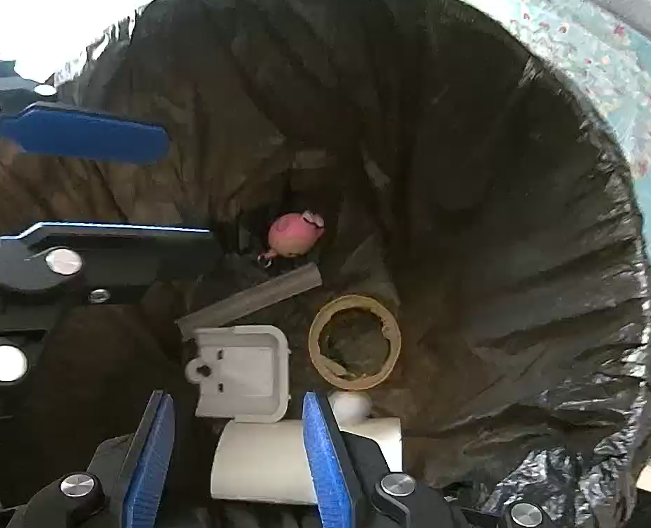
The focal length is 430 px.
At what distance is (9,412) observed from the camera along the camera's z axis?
0.200ft

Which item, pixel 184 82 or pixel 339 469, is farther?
pixel 184 82

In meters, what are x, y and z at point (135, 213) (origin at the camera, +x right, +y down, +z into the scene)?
(-0.096, -0.027, 0.205)

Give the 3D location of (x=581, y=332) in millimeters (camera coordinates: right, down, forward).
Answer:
(72, 17, 104)

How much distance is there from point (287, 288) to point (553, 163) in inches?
7.07

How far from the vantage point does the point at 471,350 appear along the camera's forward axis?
0.175 meters

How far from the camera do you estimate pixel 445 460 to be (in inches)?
6.94

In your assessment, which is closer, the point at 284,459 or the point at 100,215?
the point at 100,215

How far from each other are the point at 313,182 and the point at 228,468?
173 millimetres

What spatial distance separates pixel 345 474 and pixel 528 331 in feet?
0.273

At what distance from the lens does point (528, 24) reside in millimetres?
275

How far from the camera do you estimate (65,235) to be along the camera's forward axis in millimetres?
82

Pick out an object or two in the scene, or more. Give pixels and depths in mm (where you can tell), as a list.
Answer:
- white tube (268, 462): 209 mm
- pink charm (294, 233): 264 mm
- grey plastic case (244, 372): 247 mm
- black bag (564, 194): 110 mm
- tape ring (354, 342)
- grey bar (254, 300): 260 mm

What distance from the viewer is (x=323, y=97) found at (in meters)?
0.181

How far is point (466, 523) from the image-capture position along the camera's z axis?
0.071 m

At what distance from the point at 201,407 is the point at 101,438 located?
80mm

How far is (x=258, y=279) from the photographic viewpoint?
266mm

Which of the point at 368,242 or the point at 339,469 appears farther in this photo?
the point at 368,242
